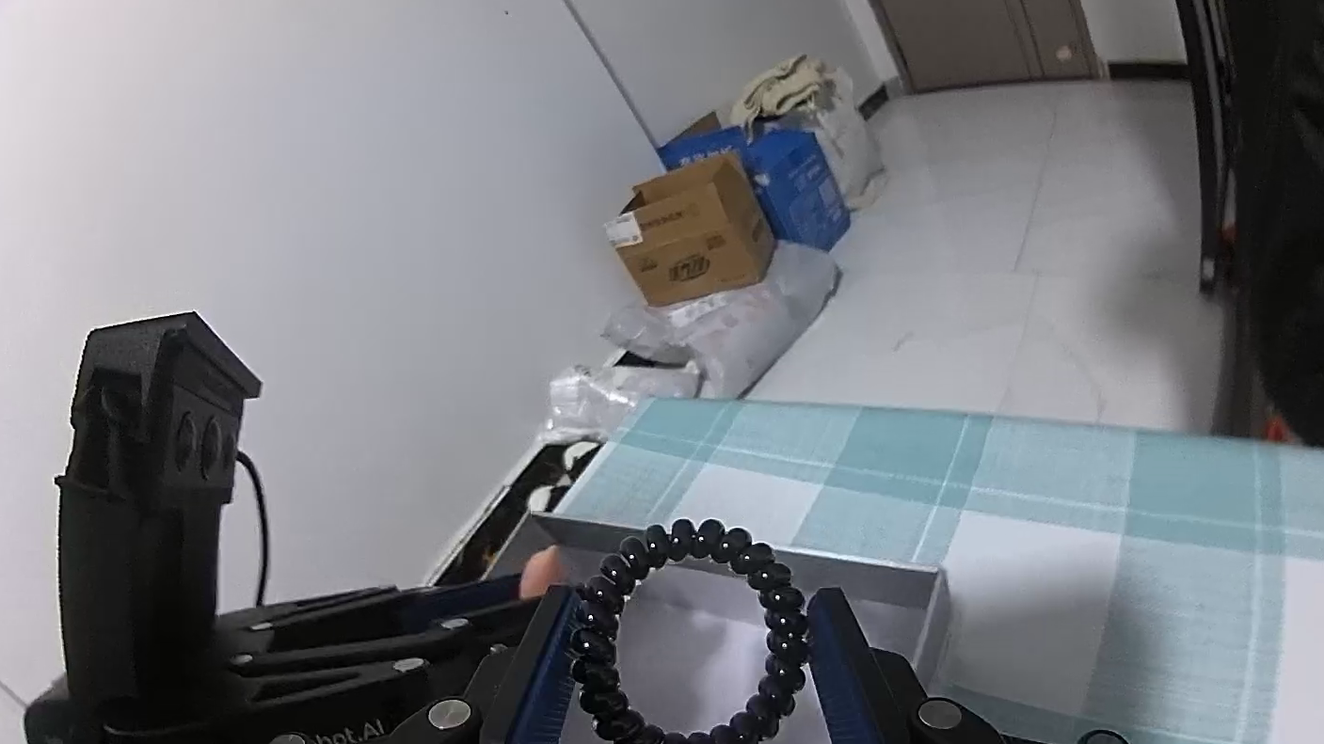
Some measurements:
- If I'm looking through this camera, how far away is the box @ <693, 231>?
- 1025 millimetres
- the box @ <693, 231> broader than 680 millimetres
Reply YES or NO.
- NO
